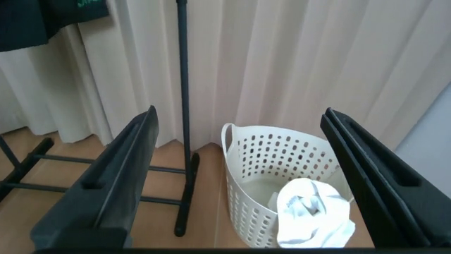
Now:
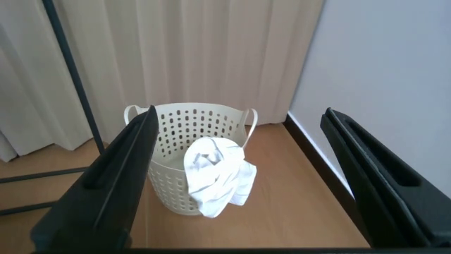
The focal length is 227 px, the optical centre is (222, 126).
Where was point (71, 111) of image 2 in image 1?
[165, 111]
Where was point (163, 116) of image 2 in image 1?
[253, 137]
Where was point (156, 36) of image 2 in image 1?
[266, 53]
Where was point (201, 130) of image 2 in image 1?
[289, 159]
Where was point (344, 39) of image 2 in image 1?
out of view
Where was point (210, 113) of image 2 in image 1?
[305, 144]
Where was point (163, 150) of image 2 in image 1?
[243, 171]
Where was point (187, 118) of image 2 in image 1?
[277, 143]
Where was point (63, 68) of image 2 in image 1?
[170, 70]
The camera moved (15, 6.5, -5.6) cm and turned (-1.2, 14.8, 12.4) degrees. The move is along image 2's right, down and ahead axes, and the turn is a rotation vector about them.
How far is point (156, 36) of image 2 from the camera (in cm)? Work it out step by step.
Same point in image 1: (266, 53)
Lens distortion: small
With the camera's turn undone = (266, 53) rotated by (1.2, -14.8, -12.4) degrees = (190, 47)
Parallax in x = 190 − 156 = 34 px
Pixels from centre = 190 − 222 = -32 px
Depth = (focal length × move right − pixels from centre × move ahead) ÷ parallax = (227 × 15 − (-32) × (-5.6)) ÷ 34 = (3405 − 179.2) ÷ 34 = 3225.8 ÷ 34 = 94.9 cm
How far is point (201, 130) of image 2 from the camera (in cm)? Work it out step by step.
Same point in image 1: (289, 159)
Lens distortion: small
With the camera's turn undone = (289, 159) rotated by (1.2, -14.8, -12.4) degrees = (234, 145)
Parallax in x = 234 − 201 = 33 px
Pixels from centre = 234 − 222 = 12 px
Depth = (focal length × move right − pixels from centre × move ahead) ÷ parallax = (227 × 15 − 12 × (-5.6)) ÷ 33 = (3405 − (-67.2)) ÷ 33 = 3472.2 ÷ 33 = 105.2 cm
